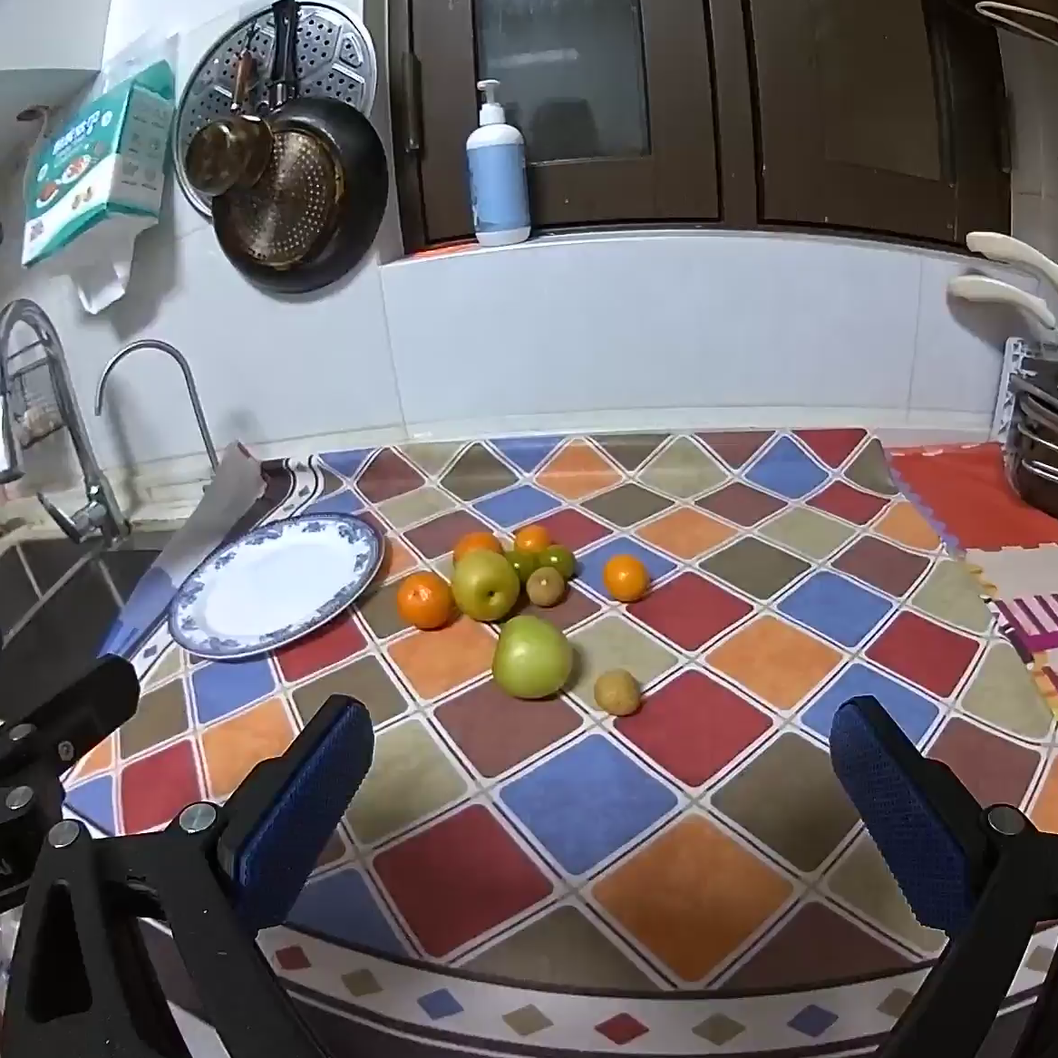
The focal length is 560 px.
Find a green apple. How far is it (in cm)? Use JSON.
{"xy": [535, 655], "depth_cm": 31.1}
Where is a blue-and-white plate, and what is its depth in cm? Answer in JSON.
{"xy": [273, 586], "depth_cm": 44.4}
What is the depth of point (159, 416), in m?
0.606
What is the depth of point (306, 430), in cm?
61.9
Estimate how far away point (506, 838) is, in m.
0.246
